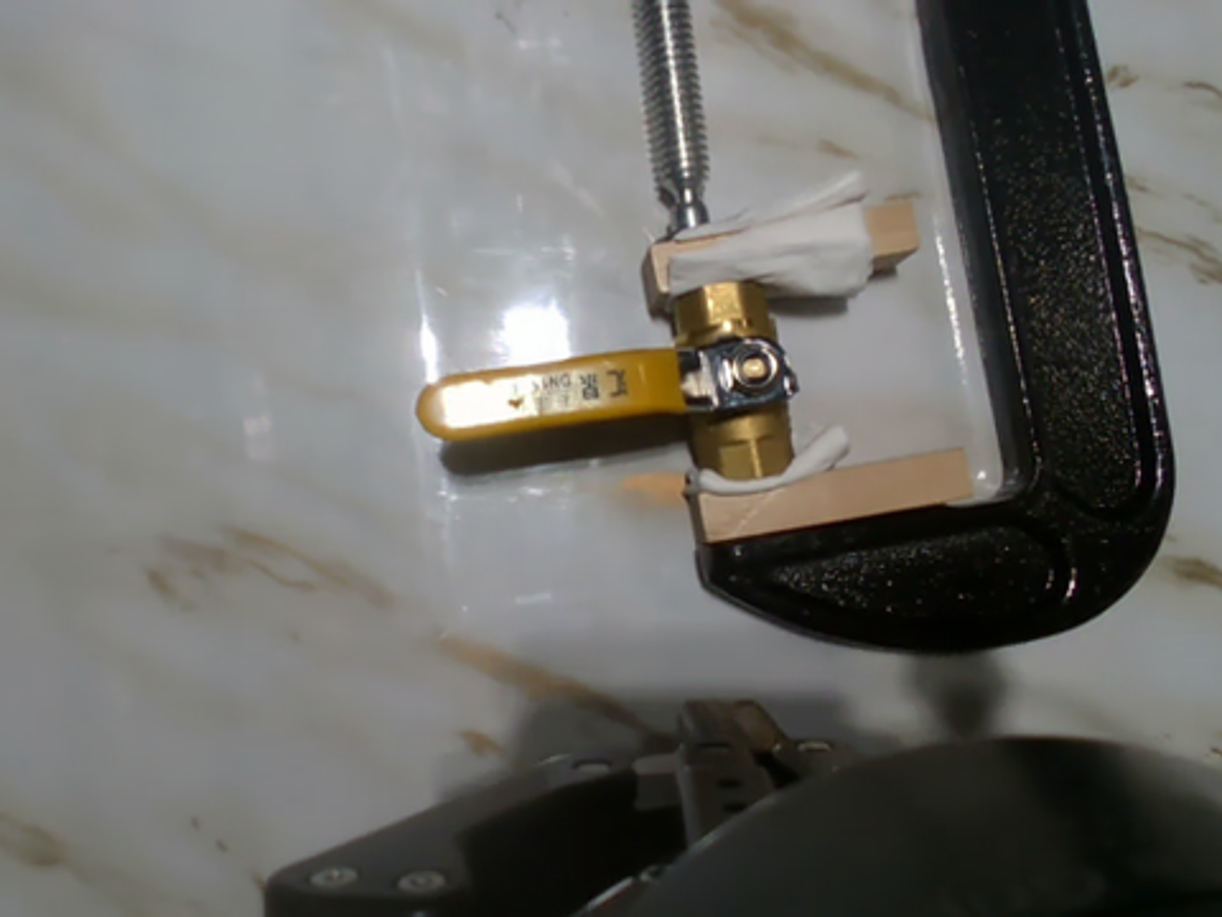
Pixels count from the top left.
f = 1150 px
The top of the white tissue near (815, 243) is 36 millimeters above the table.
